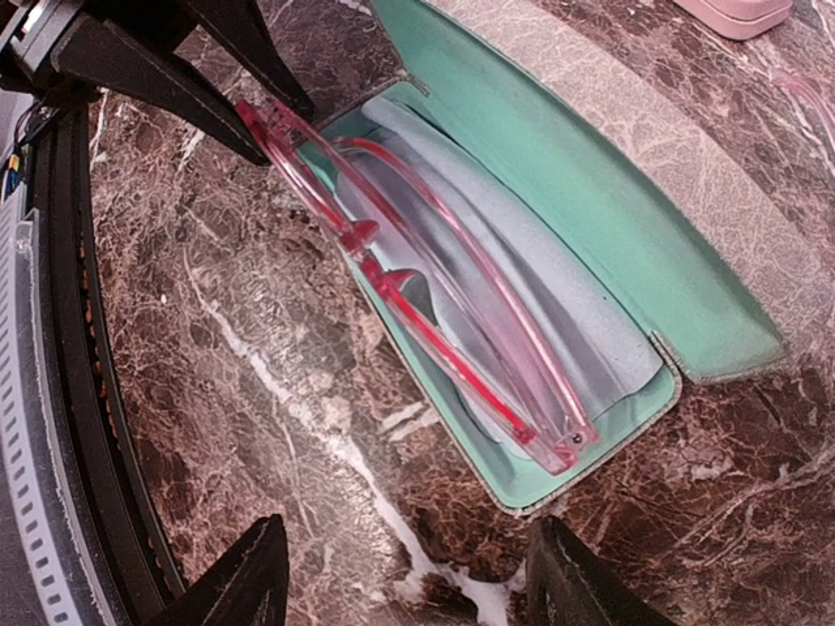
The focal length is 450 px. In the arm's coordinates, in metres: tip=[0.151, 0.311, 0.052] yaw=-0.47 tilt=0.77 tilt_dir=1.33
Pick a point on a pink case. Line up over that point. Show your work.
Pink case: pixel (740, 20)
Going straight down, the gripper lands at: (437, 514)
Gap right in the image ≈ 0.161 m
Gap up in the image ≈ 0.198 m
Image right, in the arm's axes = (cos(yaw), sin(yaw)) = (cos(-0.47), sin(-0.47)) = (0.892, -0.453)
Image up, in the arm's axes = (-sin(yaw), cos(yaw)) = (0.453, 0.892)
Move = gap right × image right + gap up × image up = 0.161 × (0.892, -0.453) + 0.198 × (0.453, 0.892) = (0.233, 0.104) m
Goal = tip + move = (0.151, 0.311) + (0.233, 0.104) = (0.384, 0.415) m
Distance to move = √(0.233² + 0.104²) = 0.255 m
Lined up to begin with (within 0.02 m)? 0.255 ≥ 0.02, so no
